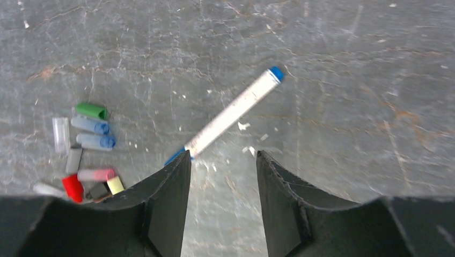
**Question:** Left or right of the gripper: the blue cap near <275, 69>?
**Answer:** right

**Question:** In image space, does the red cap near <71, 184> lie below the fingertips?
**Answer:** Yes

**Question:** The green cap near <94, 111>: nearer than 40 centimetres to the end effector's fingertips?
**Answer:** Yes

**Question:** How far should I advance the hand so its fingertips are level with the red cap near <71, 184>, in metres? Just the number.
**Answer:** 0.035

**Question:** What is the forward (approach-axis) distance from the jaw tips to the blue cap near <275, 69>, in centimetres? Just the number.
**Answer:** 8.9

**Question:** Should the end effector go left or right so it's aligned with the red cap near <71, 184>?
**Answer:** left

